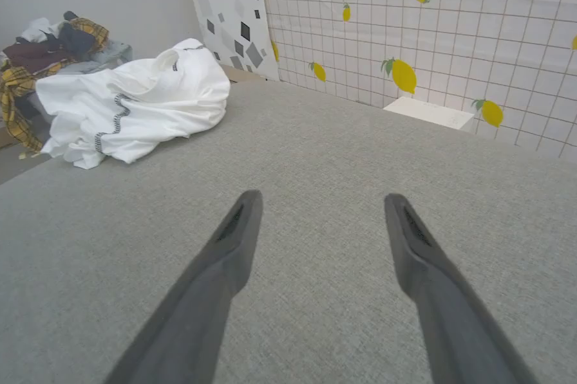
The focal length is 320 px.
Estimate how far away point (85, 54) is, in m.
1.17
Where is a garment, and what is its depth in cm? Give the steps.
Pixel: (132, 106)
Endpoints: (50, 130), (228, 82)
Apparent size = √((228 - 50)² + (130 - 82)²) = 184 px
Real size ≈ 21.2 cm
Depth = focal length · real size / apparent size = 320 · 21.2 / 184 = 36.9 cm
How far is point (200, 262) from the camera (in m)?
0.08
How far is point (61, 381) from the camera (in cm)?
18.1
